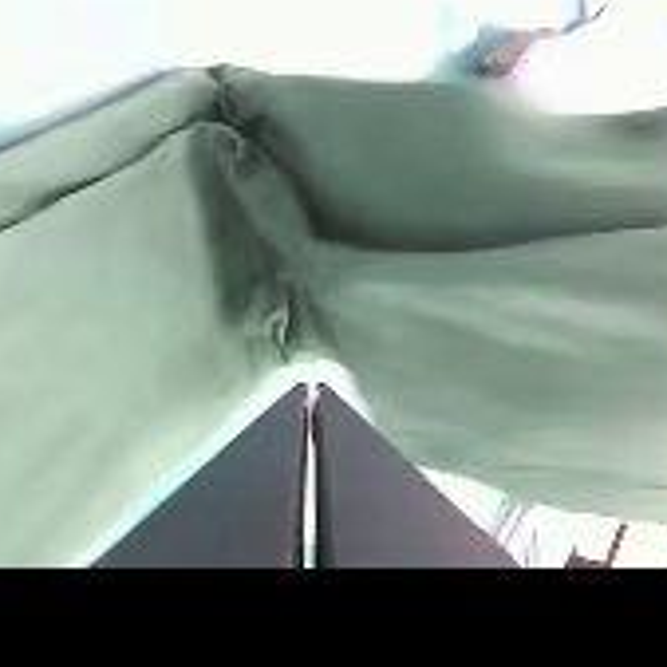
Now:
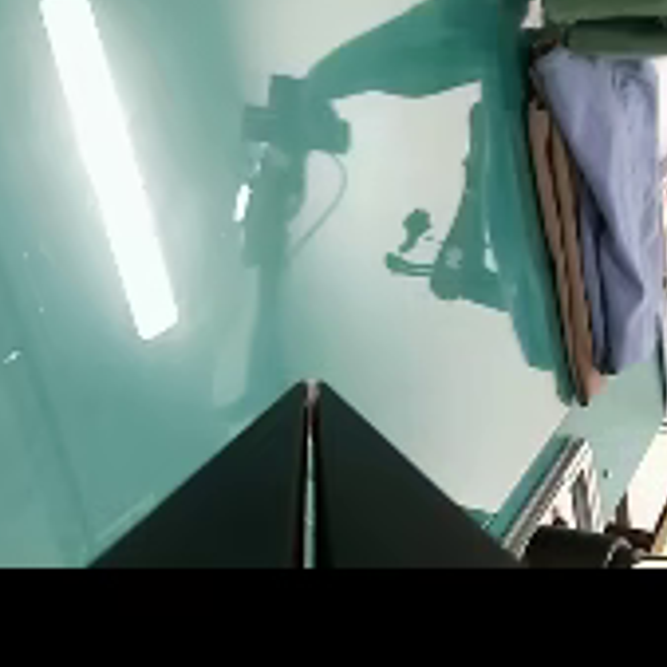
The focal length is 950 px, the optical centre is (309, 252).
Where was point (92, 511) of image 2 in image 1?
out of view
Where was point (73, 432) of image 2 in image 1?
out of view
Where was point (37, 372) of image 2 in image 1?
out of view
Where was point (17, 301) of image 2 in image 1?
out of view
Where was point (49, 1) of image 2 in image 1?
out of view
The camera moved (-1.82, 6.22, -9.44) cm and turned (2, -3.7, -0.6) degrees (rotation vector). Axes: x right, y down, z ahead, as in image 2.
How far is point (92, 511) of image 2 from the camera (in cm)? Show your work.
Same point in image 1: out of view, so can't triangulate
Depth by eye ≈ 44.8 cm
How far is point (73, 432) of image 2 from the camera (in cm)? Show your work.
Same point in image 1: out of view, so can't triangulate
Depth by eye ≈ 43.9 cm
